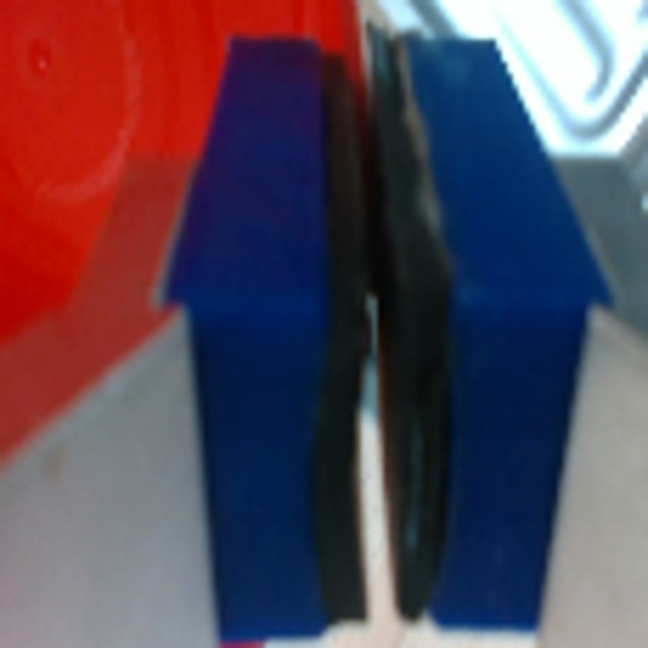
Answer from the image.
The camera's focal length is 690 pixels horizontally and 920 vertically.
i need the depth for the point at (617, 19)
Answer: 30.3 cm.
Depth to the point at (357, 639), please.
Answer: 38.0 cm.
is the point at (504, 19) further away than 20 cm from cam
Answer: Yes.
